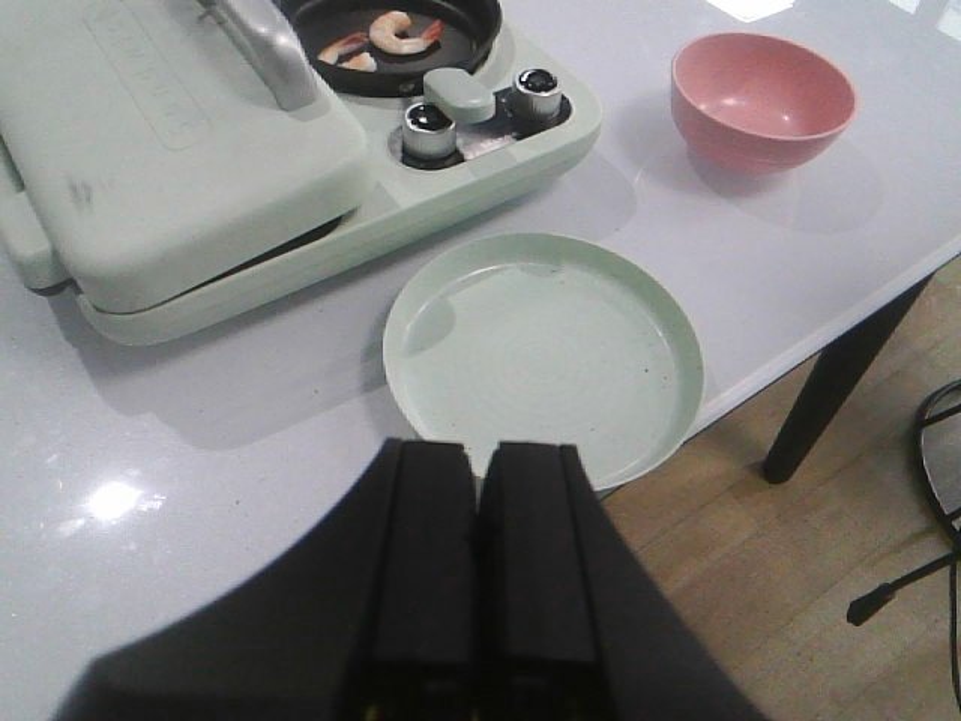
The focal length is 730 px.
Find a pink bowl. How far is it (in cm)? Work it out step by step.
Location: (759, 104)
Endpoints: (671, 102), (856, 102)
Size in the image = 856 - 671 = 185 px
Physical size ≈ 13.7 cm
Distance from the camera = focal length × physical size / size in the image = 730 × 13.7 / 185 = 54.1 cm
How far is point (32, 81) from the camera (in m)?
0.411
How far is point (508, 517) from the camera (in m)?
0.093
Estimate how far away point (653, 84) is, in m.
0.636
